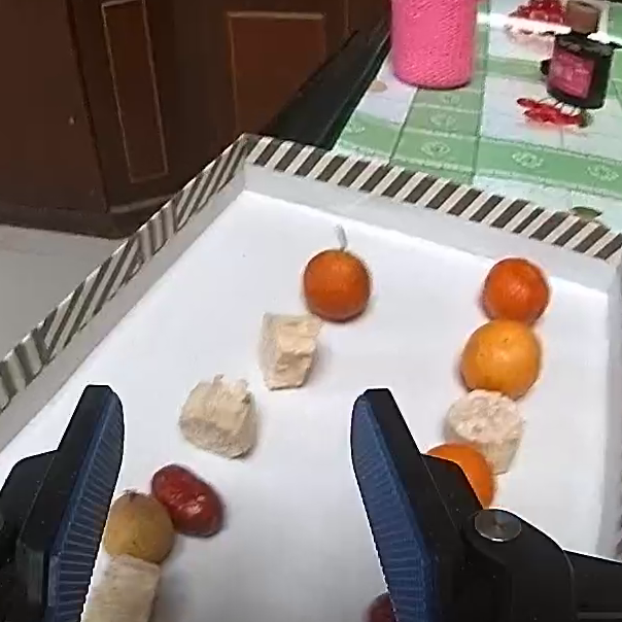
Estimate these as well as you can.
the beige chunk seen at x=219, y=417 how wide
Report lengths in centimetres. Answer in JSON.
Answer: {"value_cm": 2.9}
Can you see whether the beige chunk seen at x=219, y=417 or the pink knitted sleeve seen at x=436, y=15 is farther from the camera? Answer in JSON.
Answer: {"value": "pink knitted sleeve"}
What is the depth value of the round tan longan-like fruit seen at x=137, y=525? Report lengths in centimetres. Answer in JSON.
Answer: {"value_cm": 18.1}
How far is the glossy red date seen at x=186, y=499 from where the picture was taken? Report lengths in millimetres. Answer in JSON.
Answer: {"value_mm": 195}
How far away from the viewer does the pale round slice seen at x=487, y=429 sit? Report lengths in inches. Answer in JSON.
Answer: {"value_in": 8.3}
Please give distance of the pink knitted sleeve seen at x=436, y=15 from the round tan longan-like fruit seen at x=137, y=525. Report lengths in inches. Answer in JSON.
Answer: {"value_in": 18.2}
